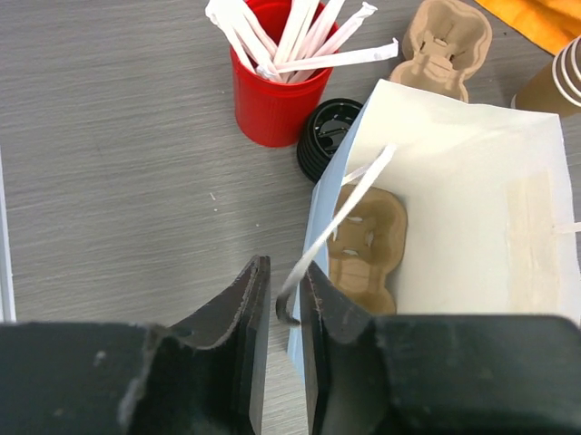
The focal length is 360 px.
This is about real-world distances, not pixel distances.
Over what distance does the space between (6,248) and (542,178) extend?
533 millimetres

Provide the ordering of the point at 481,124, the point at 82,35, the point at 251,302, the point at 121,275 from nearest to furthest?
1. the point at 251,302
2. the point at 481,124
3. the point at 121,275
4. the point at 82,35

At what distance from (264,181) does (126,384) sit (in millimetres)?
437

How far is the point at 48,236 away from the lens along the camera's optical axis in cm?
42.2

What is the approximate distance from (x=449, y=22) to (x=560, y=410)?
572 millimetres

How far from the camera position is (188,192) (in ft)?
1.475

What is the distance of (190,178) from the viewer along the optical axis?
1.485ft

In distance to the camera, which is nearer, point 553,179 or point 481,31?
point 553,179

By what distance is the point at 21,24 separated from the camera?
0.464 metres

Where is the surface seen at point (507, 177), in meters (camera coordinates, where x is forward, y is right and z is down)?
(0.247, 0.151, -0.030)

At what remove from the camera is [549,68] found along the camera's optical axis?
44.3cm

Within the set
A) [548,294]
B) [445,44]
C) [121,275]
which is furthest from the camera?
[445,44]

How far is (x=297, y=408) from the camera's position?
1.376ft

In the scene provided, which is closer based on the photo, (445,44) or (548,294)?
(548,294)

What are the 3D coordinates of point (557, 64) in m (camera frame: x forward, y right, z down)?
(0.431, 0.325, -0.189)

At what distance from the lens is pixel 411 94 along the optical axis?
213 millimetres

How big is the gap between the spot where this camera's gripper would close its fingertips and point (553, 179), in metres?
0.180

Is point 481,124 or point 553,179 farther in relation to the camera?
point 481,124

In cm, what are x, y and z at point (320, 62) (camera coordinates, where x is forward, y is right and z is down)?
(33.5, 2.7, -14.8)

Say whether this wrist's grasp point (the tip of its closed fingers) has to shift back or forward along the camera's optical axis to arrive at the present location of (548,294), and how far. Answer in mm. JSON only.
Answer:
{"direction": "forward", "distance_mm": 62}

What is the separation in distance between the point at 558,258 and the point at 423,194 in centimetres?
17.8

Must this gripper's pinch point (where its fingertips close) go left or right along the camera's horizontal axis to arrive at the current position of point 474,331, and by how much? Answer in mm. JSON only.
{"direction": "right", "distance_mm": 21}

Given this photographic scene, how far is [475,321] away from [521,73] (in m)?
0.648

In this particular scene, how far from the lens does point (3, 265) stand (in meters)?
0.413

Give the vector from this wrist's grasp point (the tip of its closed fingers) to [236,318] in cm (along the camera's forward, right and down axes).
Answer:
(-6.8, -0.9, 0.4)

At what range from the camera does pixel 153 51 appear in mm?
478

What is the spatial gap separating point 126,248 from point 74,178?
0.111 m
